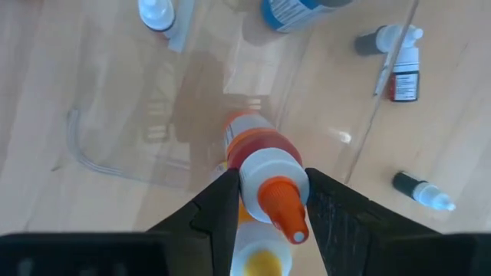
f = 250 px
Q: From the camera's view, does putting your hand on the right side of the tiny bottle at 157,14 and pushing move the tiny bottle at 157,14 toward the nozzle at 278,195? Return JSON.
A: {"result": "no"}
Q: Would light from a torch held at the tiny bottle at 157,14 have to travel left or right across the picture to reach the nozzle? Return JSON.
A: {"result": "right"}
Q: Would the nozzle need a longer hook than the tiny bottle at 157,14 to pull it in to the camera? Return JSON.
A: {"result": "no"}
